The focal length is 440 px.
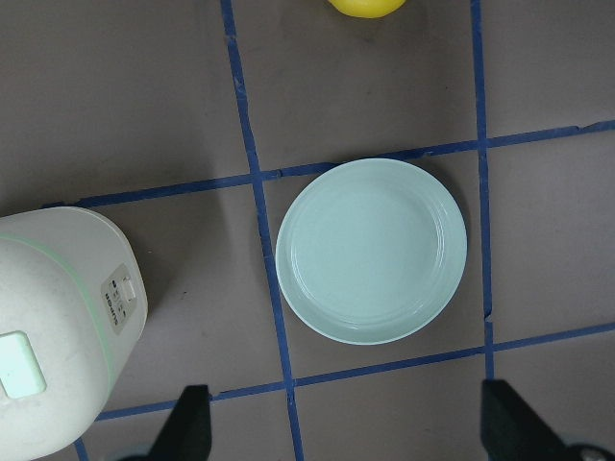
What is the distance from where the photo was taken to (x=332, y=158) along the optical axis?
0.457m

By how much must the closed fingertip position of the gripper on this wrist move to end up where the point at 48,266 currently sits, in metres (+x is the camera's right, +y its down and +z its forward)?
(-0.185, -0.034, 0.133)

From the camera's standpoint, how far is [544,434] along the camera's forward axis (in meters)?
0.114

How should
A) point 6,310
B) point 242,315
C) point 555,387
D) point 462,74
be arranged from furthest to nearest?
point 555,387 > point 242,315 > point 462,74 > point 6,310

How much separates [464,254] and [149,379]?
0.372 m

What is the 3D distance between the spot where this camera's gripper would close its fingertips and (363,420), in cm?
41.5

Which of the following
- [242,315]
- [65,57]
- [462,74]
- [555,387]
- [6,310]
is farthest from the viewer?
[555,387]

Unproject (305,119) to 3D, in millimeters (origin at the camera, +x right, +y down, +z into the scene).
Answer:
(-8, -108, 445)

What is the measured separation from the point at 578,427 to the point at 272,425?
39.3 centimetres

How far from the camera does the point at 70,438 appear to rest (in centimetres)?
30.6

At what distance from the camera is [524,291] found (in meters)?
0.513

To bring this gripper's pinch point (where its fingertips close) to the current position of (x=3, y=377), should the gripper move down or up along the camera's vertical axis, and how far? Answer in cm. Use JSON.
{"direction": "down", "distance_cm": 3.7}

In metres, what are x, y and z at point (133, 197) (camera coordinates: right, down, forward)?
(-0.181, -0.030, 0.446)

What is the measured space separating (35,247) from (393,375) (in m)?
0.395

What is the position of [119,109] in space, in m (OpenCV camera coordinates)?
(-0.186, -0.113, 0.426)

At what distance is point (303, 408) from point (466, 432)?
0.209m

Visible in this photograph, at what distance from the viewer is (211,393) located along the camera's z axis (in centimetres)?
50.6

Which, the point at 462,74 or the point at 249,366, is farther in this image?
the point at 249,366

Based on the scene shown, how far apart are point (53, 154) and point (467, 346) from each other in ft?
1.613

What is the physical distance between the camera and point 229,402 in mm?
511

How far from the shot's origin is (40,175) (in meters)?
0.433

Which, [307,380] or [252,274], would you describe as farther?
[307,380]

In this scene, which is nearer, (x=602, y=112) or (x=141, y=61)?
(x=141, y=61)

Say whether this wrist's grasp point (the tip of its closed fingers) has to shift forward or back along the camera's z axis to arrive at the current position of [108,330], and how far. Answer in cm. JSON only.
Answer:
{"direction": "forward", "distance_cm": 17.0}

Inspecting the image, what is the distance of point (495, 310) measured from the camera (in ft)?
1.692

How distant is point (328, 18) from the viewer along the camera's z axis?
0.424 m

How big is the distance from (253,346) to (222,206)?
16.1cm
